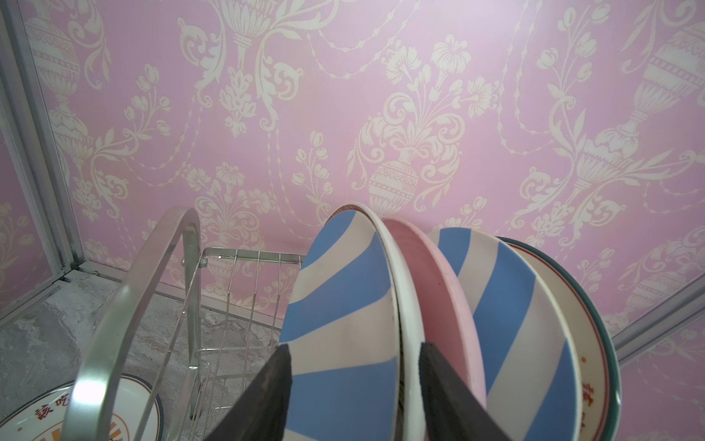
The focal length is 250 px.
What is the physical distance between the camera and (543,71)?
331mm

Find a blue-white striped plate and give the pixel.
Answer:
(343, 290)

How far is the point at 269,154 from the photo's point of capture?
1.368ft

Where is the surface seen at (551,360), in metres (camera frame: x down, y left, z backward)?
(0.085, -0.126, -0.157)

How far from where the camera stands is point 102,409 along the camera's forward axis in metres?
0.102

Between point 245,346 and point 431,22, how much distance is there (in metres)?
0.624

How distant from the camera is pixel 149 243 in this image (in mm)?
148

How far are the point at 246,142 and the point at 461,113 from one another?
0.340 metres

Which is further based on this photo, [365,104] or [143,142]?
[143,142]

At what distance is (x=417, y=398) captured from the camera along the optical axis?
0.336ft

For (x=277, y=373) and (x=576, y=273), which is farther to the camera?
(x=576, y=273)

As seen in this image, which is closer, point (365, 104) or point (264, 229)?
point (365, 104)

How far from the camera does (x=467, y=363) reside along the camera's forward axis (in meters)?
0.121

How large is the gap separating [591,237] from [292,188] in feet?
1.778

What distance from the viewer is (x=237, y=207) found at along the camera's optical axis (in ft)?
1.552

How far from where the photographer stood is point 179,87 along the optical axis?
379 millimetres

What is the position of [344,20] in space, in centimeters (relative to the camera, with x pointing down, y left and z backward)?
(-23.9, 1.0, -32.3)

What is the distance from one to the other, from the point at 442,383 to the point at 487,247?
0.545 ft
